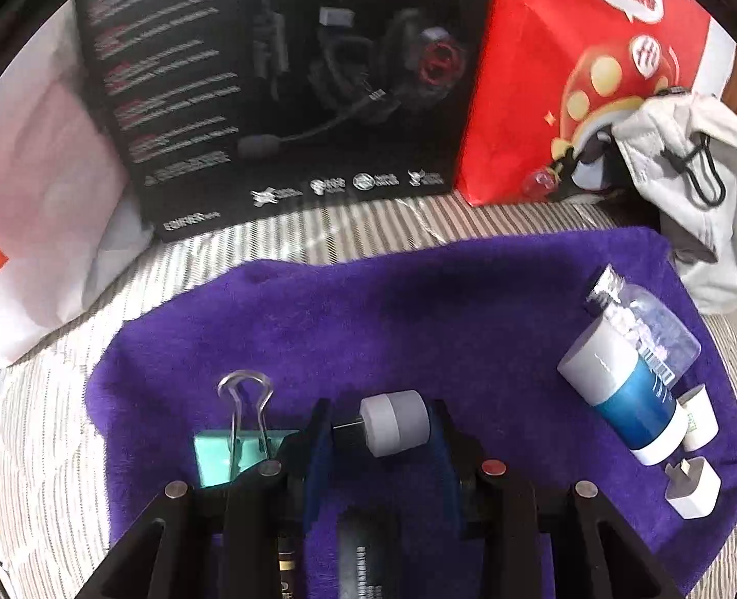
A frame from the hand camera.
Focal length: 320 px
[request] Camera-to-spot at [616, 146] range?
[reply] 15.3 cm
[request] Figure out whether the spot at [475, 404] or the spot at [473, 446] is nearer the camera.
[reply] The spot at [473, 446]
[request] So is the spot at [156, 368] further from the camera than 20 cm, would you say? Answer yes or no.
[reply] No
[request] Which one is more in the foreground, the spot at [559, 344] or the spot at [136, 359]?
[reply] The spot at [136, 359]
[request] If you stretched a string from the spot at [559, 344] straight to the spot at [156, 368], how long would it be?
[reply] 19.6 cm
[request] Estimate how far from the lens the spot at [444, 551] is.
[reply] 9.3 cm
